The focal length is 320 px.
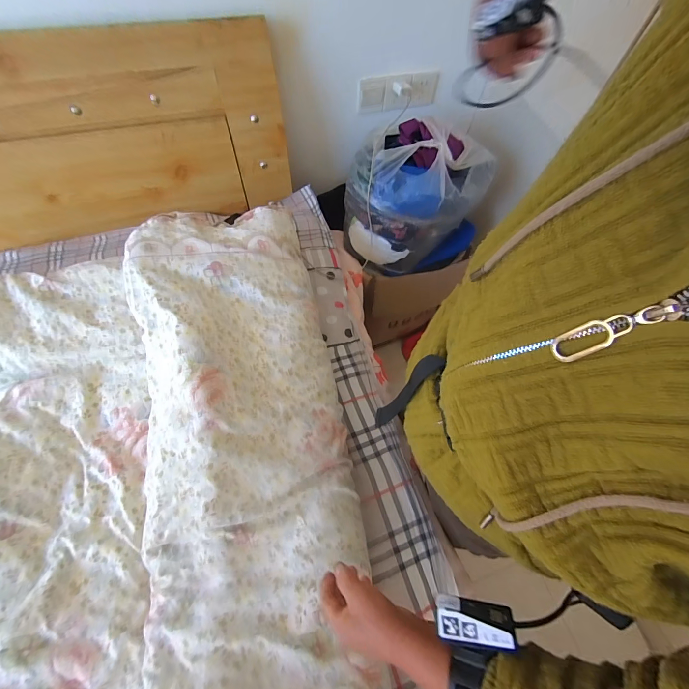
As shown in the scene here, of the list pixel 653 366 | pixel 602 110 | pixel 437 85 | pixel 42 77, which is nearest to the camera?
pixel 653 366

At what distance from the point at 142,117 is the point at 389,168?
62.3cm

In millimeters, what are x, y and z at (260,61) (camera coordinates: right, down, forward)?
(-203, -684, 783)

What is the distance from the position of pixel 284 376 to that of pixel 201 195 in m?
0.665

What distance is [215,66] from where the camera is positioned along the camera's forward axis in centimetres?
76.6

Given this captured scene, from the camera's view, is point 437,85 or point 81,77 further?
point 437,85

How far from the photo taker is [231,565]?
20.57 inches

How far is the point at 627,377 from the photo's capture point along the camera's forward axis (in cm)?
17.0

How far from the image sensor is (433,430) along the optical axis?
366mm

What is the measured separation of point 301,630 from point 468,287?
0.540m

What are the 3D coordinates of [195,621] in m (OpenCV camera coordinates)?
(-0.214, 0.399, 0.465)

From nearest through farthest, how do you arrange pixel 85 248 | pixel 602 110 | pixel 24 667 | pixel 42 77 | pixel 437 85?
1. pixel 602 110
2. pixel 24 667
3. pixel 42 77
4. pixel 85 248
5. pixel 437 85

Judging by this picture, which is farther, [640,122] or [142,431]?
[142,431]

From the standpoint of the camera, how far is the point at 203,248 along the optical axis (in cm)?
67.5

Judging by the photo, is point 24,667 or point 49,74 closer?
point 24,667

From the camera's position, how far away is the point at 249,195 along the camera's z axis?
3.264 feet

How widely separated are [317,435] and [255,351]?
0.668 ft

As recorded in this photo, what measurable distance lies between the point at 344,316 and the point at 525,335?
688 millimetres

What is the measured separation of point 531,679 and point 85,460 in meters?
0.736

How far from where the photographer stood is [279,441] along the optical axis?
0.592 metres

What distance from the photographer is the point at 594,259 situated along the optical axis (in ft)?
0.575

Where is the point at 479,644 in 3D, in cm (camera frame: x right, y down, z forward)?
(12.2, 27.1, 29.2)

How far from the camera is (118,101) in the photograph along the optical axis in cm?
76.7
